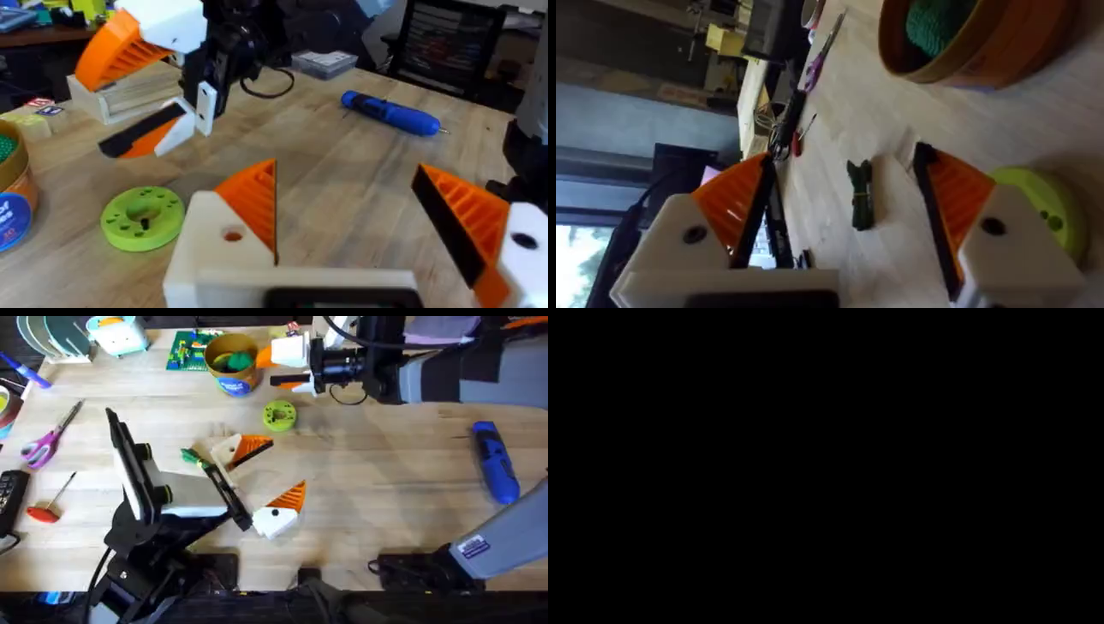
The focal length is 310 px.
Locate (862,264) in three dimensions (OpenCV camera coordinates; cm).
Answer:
(4.0, 16.0, 43.5)

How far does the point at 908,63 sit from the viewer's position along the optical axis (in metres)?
0.292

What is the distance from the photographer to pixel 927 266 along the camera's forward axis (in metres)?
0.330

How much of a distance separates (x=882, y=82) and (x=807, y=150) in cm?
30.5

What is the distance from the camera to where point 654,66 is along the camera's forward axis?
128.54 inches

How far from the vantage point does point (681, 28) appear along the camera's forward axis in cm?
330.5

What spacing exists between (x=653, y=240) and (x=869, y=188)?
35.7 cm

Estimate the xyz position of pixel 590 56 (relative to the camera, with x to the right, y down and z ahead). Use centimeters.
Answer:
(-234.9, -90.9, 303.0)

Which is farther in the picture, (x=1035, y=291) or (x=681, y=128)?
(x=681, y=128)

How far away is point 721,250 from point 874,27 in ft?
1.699

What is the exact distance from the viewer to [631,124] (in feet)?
11.027

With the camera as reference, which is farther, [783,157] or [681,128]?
[681,128]

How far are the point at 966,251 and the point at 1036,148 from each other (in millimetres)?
161

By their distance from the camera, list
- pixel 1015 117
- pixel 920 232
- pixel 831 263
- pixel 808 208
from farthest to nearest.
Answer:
pixel 808 208 → pixel 831 263 → pixel 920 232 → pixel 1015 117

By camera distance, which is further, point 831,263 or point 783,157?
point 783,157

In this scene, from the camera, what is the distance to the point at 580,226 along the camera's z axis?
10.456 feet

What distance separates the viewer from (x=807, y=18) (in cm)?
91.8

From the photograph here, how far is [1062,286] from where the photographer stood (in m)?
0.120

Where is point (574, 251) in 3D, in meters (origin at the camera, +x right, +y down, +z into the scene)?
(-2.525, 0.996, 3.055)

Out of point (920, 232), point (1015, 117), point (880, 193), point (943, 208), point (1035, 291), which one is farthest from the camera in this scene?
point (880, 193)

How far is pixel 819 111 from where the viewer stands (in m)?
0.717

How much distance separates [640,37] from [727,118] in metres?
1.153

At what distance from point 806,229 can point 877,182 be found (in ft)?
0.898
